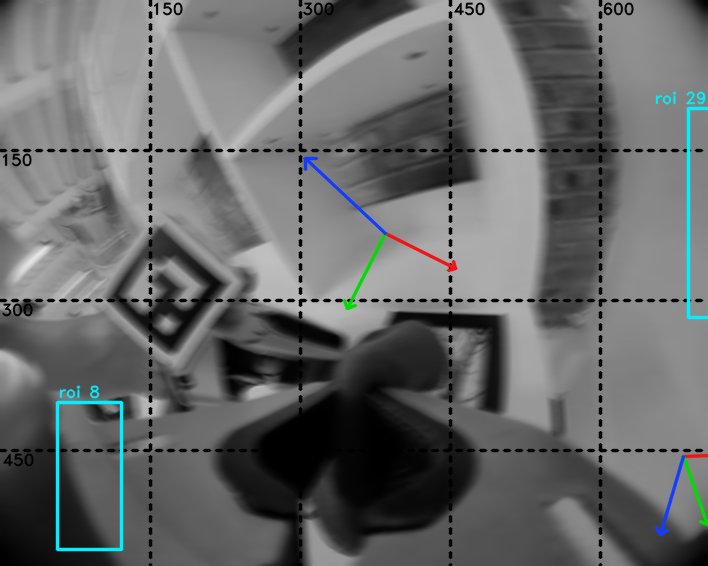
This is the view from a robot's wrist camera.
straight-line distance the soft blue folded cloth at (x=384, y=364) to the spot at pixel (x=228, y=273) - 9.7 cm
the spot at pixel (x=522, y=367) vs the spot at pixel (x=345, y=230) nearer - the spot at pixel (x=522, y=367)
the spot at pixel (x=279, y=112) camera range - 13.9 cm
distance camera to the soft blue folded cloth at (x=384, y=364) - 10.3 cm
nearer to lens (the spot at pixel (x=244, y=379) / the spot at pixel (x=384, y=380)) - the spot at pixel (x=384, y=380)
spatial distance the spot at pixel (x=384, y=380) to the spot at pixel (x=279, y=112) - 22.8 cm
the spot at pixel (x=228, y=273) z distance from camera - 9.2 cm
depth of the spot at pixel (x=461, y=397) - 12.1 cm
